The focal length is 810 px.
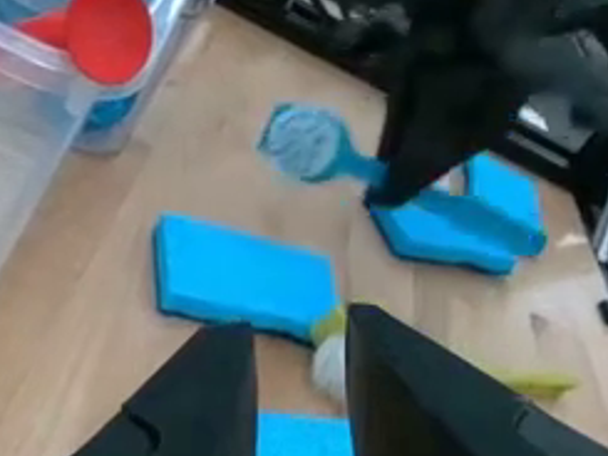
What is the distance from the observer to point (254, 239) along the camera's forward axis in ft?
1.463

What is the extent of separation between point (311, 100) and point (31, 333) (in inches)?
15.30

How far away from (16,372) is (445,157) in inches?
9.35

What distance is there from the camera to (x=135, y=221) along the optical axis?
433 mm

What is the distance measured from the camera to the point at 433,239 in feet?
1.797

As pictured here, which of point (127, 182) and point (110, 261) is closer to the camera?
point (110, 261)

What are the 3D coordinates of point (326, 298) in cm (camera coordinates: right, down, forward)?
(1.0, 3.8, 43.9)

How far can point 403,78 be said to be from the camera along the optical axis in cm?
41.4

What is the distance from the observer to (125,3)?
0.761 feet

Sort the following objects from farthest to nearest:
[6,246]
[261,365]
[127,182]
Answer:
[127,182]
[261,365]
[6,246]

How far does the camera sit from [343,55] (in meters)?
0.749

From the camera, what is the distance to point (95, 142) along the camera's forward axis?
462 mm

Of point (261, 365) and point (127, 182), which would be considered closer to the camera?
point (261, 365)

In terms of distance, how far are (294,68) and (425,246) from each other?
0.242 metres

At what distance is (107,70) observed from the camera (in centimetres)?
23.0

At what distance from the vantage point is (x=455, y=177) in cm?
68.0

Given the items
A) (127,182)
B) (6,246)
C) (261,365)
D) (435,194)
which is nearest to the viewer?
(6,246)

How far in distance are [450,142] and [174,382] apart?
0.354 meters

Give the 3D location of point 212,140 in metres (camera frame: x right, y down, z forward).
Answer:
(-0.064, -0.060, 0.542)

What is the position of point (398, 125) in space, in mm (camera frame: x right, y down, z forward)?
(47, -54, 422)

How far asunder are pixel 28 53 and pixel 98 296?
0.569 feet

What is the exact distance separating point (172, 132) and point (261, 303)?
0.545 feet

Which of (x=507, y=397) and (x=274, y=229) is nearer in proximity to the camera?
(x=507, y=397)
